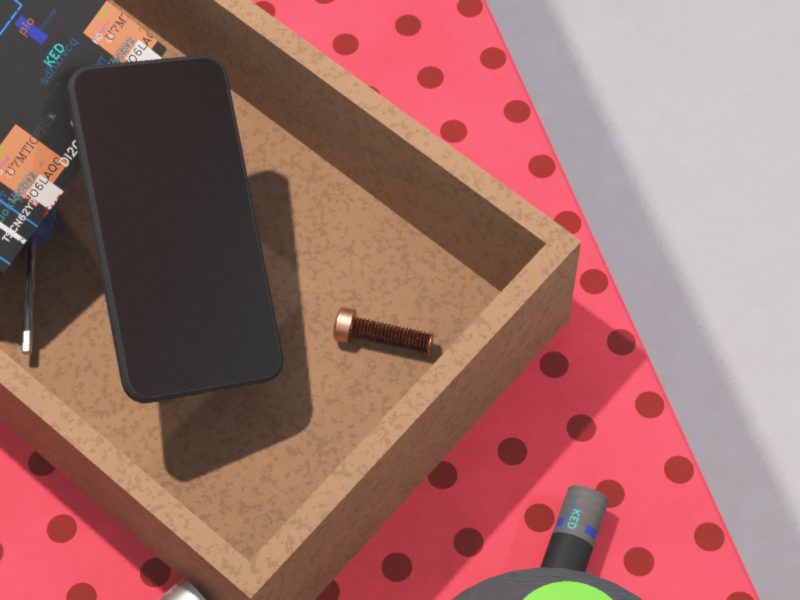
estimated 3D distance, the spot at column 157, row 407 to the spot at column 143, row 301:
6.7 centimeters
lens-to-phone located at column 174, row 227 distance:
75.5 centimeters
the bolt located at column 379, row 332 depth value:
79.6 centimeters
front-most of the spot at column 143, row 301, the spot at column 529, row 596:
the spot at column 529, row 596
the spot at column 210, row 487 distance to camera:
77.6 centimeters
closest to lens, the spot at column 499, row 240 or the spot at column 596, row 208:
the spot at column 499, row 240
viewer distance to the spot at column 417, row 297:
81.5 centimeters
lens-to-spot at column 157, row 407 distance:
79.3 centimeters
